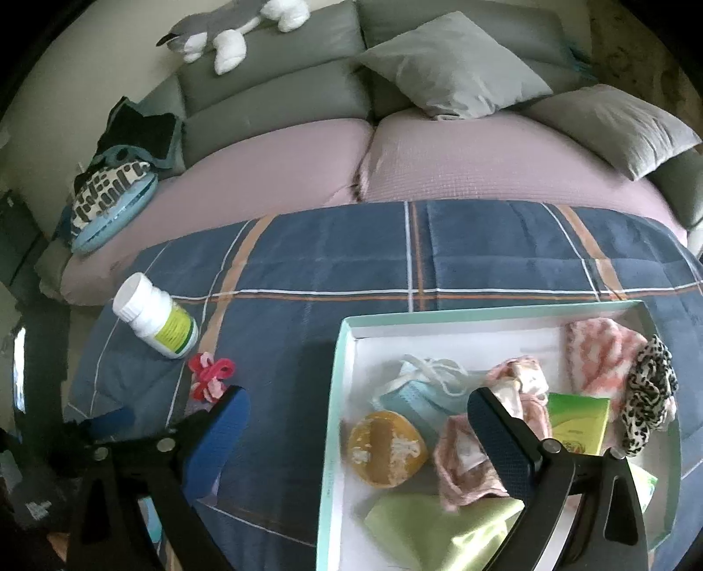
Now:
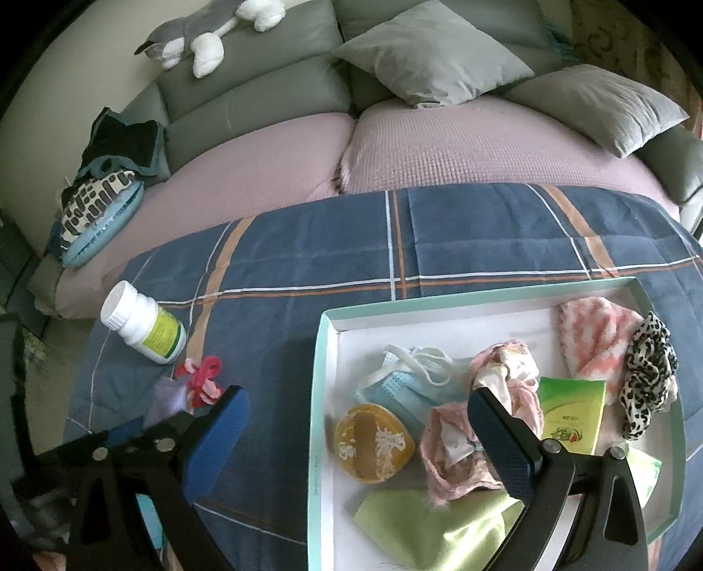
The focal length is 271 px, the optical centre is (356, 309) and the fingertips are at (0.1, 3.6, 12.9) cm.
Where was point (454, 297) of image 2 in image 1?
[471, 312]
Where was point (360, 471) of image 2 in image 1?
[373, 475]
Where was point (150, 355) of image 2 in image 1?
[161, 349]
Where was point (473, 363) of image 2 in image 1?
[488, 376]
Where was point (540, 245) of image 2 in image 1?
[553, 264]
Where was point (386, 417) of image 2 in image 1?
[402, 424]
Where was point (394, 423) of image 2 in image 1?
[410, 430]
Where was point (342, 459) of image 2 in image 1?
[355, 463]
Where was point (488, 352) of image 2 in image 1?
[502, 366]
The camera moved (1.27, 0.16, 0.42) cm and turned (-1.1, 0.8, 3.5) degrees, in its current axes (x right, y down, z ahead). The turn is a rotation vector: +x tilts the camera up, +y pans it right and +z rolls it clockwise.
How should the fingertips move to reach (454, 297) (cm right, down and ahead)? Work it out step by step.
Same point in image 1: (471, 312)
Lens distortion: too large to triangulate
Estimated depth ≈ 18.3 cm
Right of the camera ≈ 7.0 cm
Down from the camera ≈ -0.9 cm
From the fingertips = (right, down, depth) - fingertips = (7.0, -0.9, 18.3) - (0.1, 3.6, 12.9) = (6.9, -4.5, 5.4) cm
Between the fingers? no
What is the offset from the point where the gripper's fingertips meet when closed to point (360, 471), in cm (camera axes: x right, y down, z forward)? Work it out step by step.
Same point in image 1: (373, 475)
Lens distortion: too large to triangulate
Estimated depth ≈ 14.5 cm
Right of the camera ≈ 0.3 cm
Down from the camera ≈ 9.9 cm
From the fingertips = (right, down, depth) - fingertips = (0.3, 9.9, 14.5) - (0.1, 3.6, 12.9) = (0.2, 6.3, 1.6) cm
Between the fingers? no
